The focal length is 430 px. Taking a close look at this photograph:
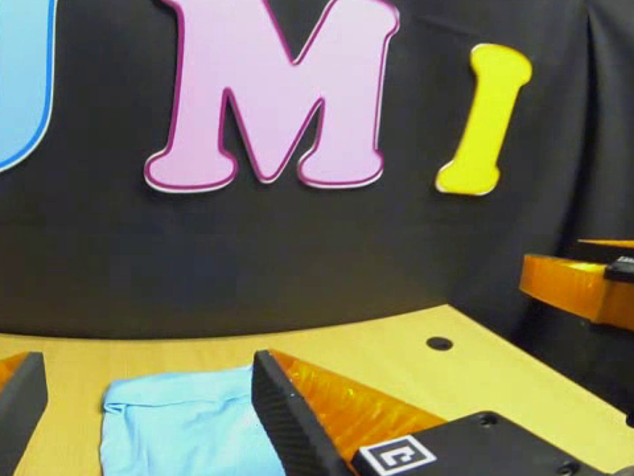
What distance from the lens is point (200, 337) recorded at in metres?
0.66

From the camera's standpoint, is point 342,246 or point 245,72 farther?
point 342,246

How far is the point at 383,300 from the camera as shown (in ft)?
2.50

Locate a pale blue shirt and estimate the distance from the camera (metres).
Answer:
[185, 434], 0.465 metres

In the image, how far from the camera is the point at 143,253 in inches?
20.35

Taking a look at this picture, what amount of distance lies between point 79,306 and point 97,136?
289 millimetres

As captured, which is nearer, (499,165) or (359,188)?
(359,188)

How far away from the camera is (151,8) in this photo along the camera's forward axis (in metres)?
0.38

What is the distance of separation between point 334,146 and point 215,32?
0.23 m

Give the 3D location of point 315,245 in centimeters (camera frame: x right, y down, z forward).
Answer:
(-0.2, 1.2, 62.3)

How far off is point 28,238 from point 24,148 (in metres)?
0.14

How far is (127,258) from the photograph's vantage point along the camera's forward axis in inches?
20.15

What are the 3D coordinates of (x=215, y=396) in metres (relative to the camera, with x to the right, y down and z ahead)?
(-0.121, 0.257, 0.556)

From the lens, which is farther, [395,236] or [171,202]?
[395,236]

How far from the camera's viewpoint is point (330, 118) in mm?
535

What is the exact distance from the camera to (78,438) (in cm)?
39.8

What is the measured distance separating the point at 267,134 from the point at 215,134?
0.07m

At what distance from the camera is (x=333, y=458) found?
0.09m
